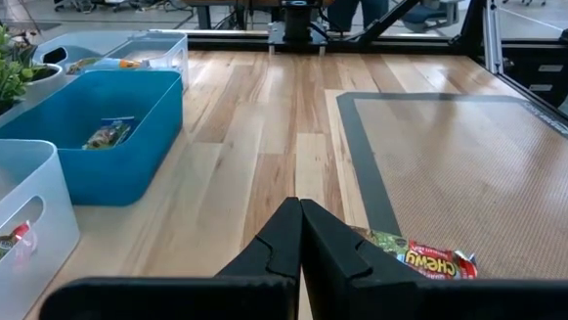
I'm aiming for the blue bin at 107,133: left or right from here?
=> left
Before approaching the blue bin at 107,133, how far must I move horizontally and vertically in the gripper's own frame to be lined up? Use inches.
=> left 8.6 inches, then down 1.8 inches
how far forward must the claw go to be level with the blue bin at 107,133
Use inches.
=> 10.9 inches
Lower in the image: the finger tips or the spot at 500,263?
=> the spot at 500,263
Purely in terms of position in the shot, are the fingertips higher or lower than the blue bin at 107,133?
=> lower
